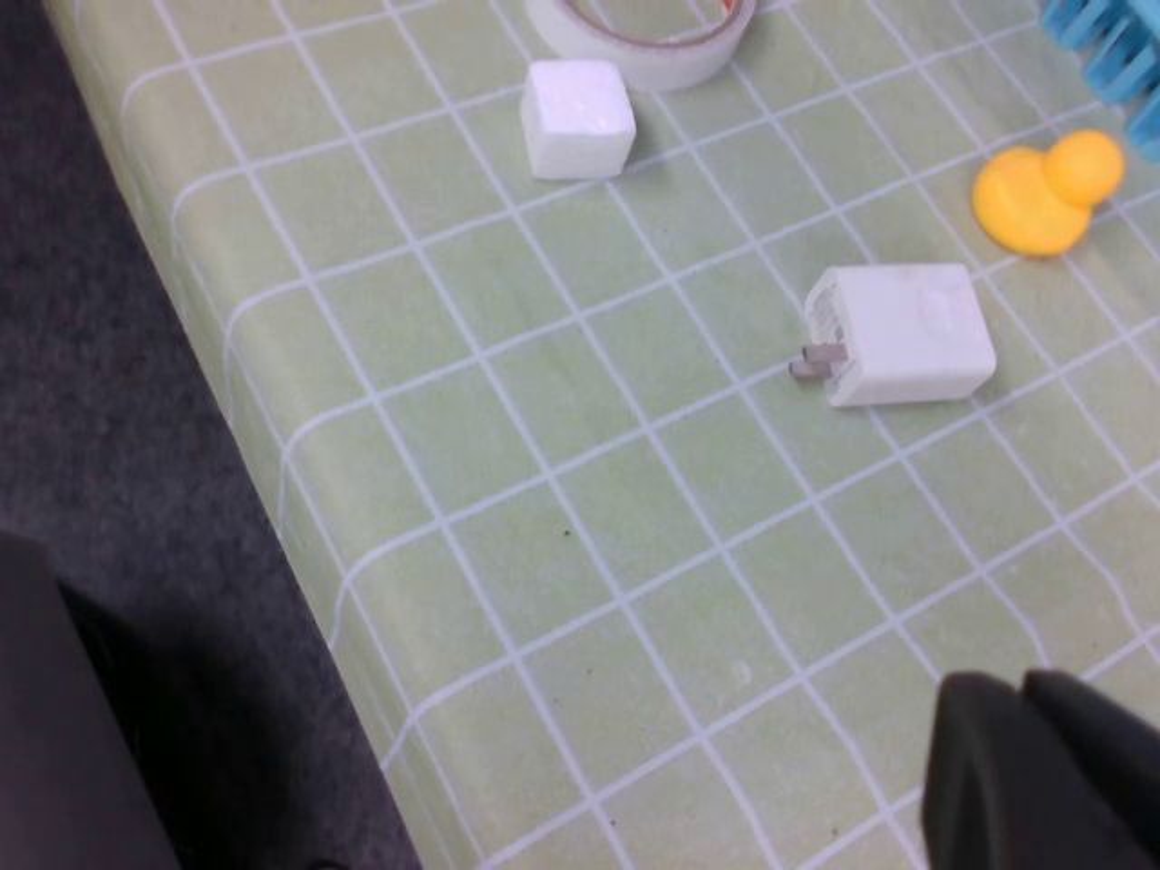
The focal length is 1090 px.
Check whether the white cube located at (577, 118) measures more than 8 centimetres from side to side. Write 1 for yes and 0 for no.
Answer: 0
